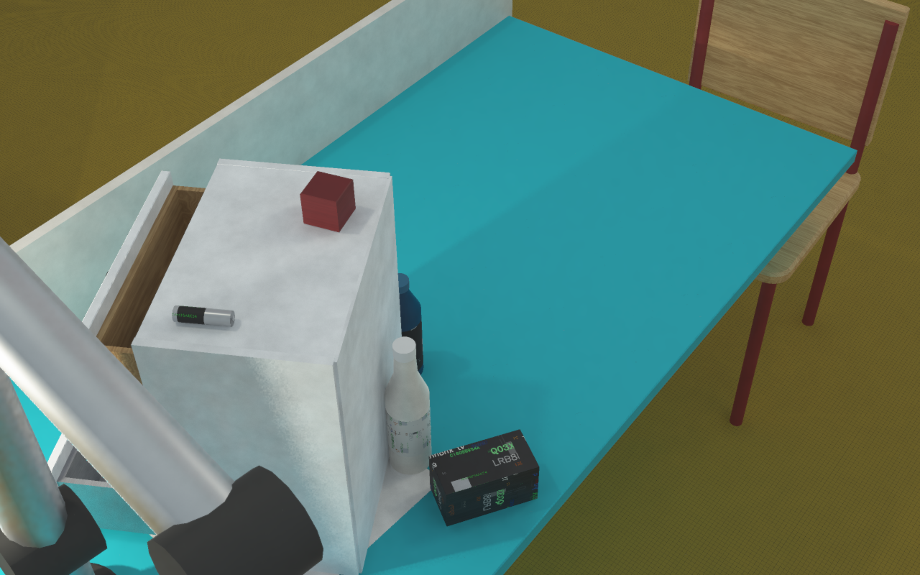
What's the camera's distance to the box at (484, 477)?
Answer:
1.54m
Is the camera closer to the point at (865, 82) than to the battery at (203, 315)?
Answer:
No
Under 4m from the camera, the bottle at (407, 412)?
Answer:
Yes
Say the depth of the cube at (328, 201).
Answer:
1.36m
